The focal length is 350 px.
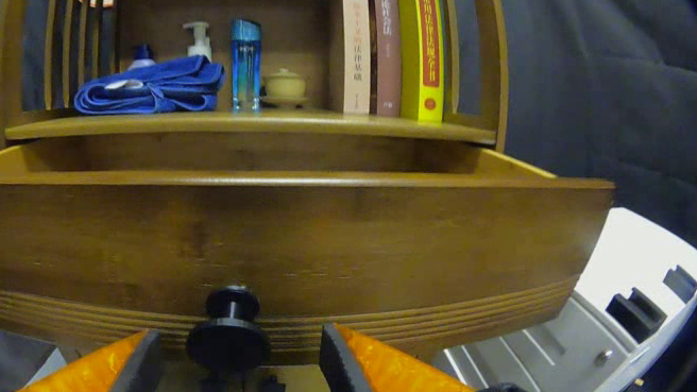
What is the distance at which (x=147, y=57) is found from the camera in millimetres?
524

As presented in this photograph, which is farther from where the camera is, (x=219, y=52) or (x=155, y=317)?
(x=219, y=52)

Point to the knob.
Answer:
(227, 330)

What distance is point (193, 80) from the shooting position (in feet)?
1.310

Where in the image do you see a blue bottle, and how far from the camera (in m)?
[244,63], 0.567 m

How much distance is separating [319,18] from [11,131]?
60.1 centimetres

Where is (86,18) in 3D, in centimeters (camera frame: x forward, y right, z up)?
(37.5, -39.3, 34.8)

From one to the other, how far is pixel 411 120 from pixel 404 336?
0.326 m

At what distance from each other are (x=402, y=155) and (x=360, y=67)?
0.165 metres

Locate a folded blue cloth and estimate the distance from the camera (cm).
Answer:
[151, 86], 35.9 cm

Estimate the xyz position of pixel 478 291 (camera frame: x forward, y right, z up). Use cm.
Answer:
(21.6, 9.2, -7.0)

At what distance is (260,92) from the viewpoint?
2.030 feet

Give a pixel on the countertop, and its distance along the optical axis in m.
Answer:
[251, 125], 0.308 m

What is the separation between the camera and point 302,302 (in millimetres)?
182

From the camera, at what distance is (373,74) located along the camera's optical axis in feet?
1.712

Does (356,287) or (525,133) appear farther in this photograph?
(525,133)

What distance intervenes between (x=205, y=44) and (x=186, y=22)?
0.083 metres

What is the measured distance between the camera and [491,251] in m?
0.205

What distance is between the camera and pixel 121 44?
20.76 inches

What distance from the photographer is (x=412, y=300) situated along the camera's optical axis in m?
0.202

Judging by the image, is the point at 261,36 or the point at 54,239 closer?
the point at 54,239

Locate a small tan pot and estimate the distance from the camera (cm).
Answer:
(284, 86), 57.1 cm

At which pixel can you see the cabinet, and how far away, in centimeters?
[482, 15], 34.9 centimeters
